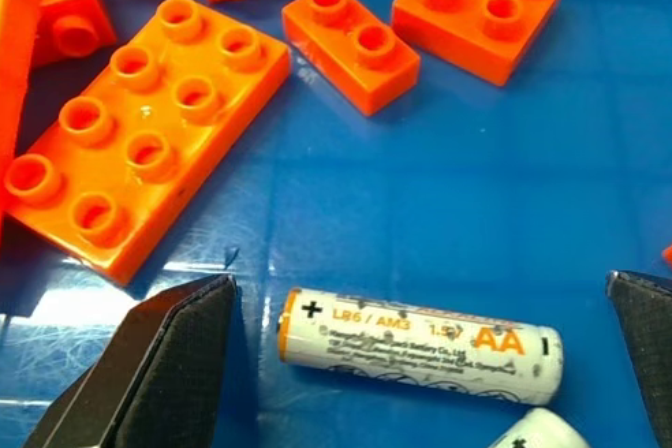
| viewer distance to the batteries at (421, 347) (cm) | 9.4 |
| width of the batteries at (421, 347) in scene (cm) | 1.3 |
